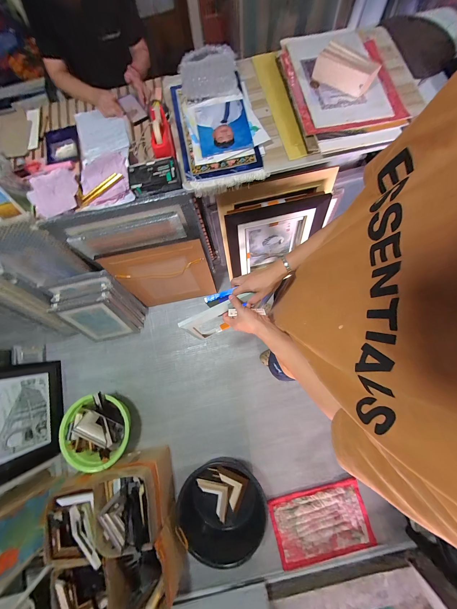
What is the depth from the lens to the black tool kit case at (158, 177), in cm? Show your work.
Opposite edges: (128, 182), (180, 172)
Actual size across the view ≈ 19.9 cm
Size in pixels = √((180 - 128)² + (182 - 172)²) = 53 px
Focal length ≈ 210 px
Depth = focal length · actual size / size in pixels = 210 · 19.9 / 53 = 78.8 cm
